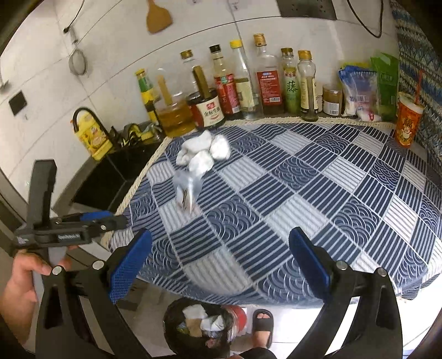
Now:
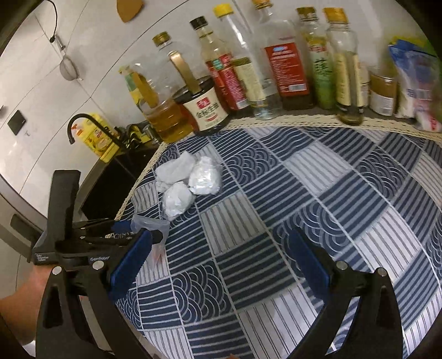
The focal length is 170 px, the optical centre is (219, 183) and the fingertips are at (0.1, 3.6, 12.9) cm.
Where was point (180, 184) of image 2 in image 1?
[204, 152]
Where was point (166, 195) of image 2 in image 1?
[193, 160]
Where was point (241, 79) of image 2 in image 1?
[239, 91]
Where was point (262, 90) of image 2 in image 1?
[252, 100]
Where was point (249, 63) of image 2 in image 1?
[247, 81]
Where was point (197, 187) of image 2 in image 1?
[217, 153]
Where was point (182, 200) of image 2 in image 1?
[207, 161]
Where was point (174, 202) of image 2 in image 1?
[203, 163]
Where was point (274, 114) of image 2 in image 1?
[257, 117]
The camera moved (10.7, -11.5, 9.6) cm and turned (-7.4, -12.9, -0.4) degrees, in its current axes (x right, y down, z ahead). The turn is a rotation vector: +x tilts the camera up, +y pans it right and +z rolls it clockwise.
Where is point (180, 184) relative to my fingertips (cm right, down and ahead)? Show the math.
Match in image 1: (204, 152)
Lens distortion: small
With the camera's turn undone = (204, 152) rotated by (7.4, 12.9, 0.4) degrees = (243, 128)
Disparity in x = 243 - 180 = 63 px
Pixels from centre = 243 - 219 = 24 px
Depth = (focal length * move right - pixels from centre * move ahead) / disparity = (170 * 10.7 - 24 * 9.6) / 63 = (1819 - 230.4) / 63 = 1588.6 / 63 = 25.2 cm
Right of the camera = (x - centre x) * depth / focal length = (180 - 219) * 25.2 / 170 = -5.8 cm
Down from the camera = (y - centre y) * depth / focal length = (184 - 183) * 25.2 / 170 = 0.1 cm
Offset = (right, down, depth) - fingertips = (-5.8, 0.1, 25.2) - (0.1, 3.6, 12.9) = (-5.9, -3.5, 12.3) cm
Between the fingers? no
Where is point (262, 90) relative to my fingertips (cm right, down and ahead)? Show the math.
Match in image 1: (252, 100)
Lens distortion: noticeable, but triangulation still works here
With the camera's turn undone = (252, 100) rotated by (7.4, 12.9, 0.4) degrees = (300, 63)
Disparity in x = 300 - 262 = 38 px
Pixels from centre = 300 - 219 = 81 px
Depth = (focal length * move right - pixels from centre * move ahead) / disparity = (170 * 10.7 - 81 * 9.6) / 38 = (1819 - 777.6) / 38 = 1041.4 / 38 = 27.4 cm
Right of the camera ≈ 8.0 cm
Down from the camera ≈ -17.2 cm
Offset = (right, down, depth) - fingertips = (8.0, -17.2, 27.4) - (0.1, 3.6, 12.9) = (7.9, -20.8, 14.5) cm
Between the fingers? no
